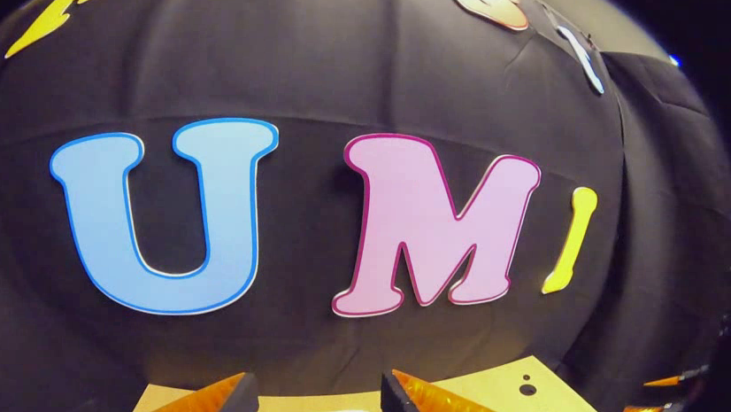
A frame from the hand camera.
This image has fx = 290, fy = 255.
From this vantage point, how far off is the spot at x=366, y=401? 517mm.
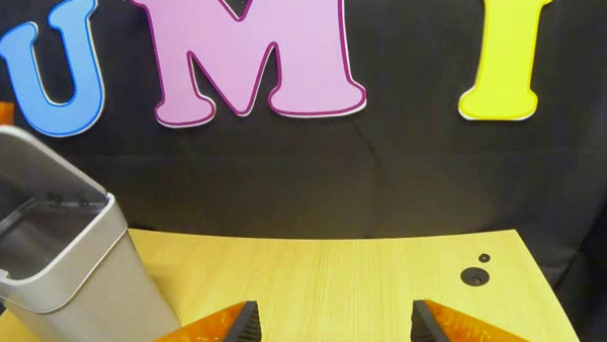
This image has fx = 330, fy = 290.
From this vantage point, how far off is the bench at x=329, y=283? 572mm.
